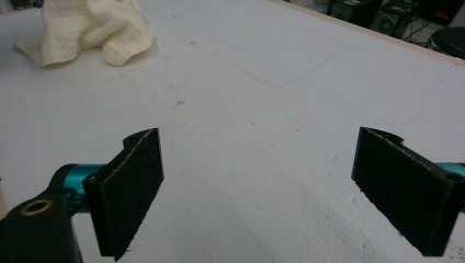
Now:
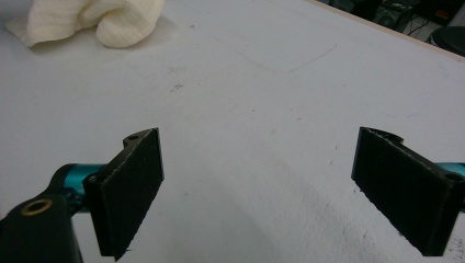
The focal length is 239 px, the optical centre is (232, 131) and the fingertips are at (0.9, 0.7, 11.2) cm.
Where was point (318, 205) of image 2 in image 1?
[318, 216]
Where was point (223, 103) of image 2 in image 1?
[223, 118]
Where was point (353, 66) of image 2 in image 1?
[351, 75]
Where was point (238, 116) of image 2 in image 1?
[238, 130]
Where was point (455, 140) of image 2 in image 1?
[454, 145]
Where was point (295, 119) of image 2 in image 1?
[294, 131]
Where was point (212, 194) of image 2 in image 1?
[213, 208]
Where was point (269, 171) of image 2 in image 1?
[269, 184]
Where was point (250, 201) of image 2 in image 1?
[251, 214]
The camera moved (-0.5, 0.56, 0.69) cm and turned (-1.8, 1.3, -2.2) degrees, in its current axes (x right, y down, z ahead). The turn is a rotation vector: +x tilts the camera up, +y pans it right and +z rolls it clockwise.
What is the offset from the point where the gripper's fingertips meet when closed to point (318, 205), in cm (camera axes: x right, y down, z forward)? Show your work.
Same point in image 1: (318, 216)
Lens distortion: small
Corrected for the turn = (318, 216) rotated by (1.8, -1.3, 2.2) degrees = (308, 210)
Shift in x = 308 - 318 = -10 px
Pixels from centre = 308 - 232 = 76 px
Depth = (focal length * move right - pixels from centre * move ahead) / shift = (239 * (-0.5) - 76 * 0.69) / (-10) = (-119.5 - 52.44) / (-10) = -171.94 / (-10) = 17.2 cm
Right of the camera = (x - centre x) * depth / focal length = (318 - 232) * 17.2 / 239 = 6.2 cm
Down from the camera = (y - centre y) * depth / focal length = (205 - 131) * 17.2 / 239 = 5.3 cm
From the fingertips = (right, down, depth) - fingertips = (6.2, 5.3, 17.2) - (0.9, 0.7, 11.2) = (5.3, 4.6, 6.0) cm
Would closing now pinch that exact spot? no
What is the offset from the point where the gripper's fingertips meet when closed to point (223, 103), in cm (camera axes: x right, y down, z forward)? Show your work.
Same point in image 1: (223, 118)
Lens distortion: small
Corrected for the turn = (223, 118) rotated by (1.8, -1.3, 2.2) degrees = (218, 110)
Shift in y = 110 - 103 = 7 px, too small to triangulate
Estimated depth ≈ 23.6 cm
Right of the camera = (x - centre x) * depth / focal length = (223 - 232) * 23.6 / 239 = -0.9 cm
Down from the camera = (y - centre y) * depth / focal length = (103 - 131) * 23.6 / 239 = -2.8 cm
From the fingertips = (right, down, depth) - fingertips = (-0.9, -2.8, 23.6) - (0.9, 0.7, 11.2) = (-1.8, -3.5, 12.4) cm
Would closing now pinch that exact spot? no
